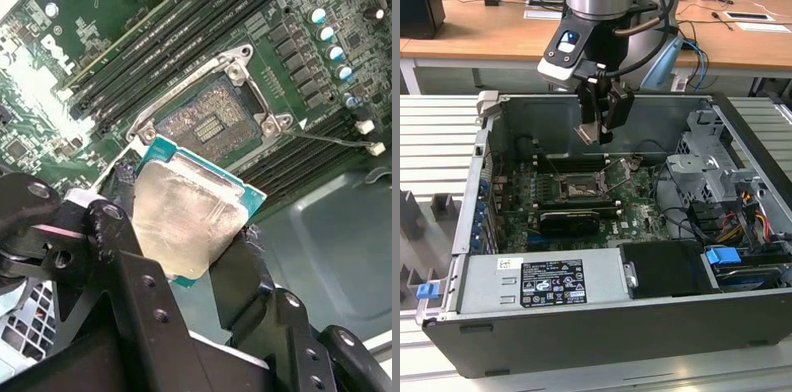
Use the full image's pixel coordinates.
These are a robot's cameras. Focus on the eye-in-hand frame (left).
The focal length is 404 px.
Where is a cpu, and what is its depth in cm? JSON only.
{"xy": [192, 217], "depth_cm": 14.4}
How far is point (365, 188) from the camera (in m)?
0.287
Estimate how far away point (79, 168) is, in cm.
30.5
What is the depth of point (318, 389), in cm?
8.3
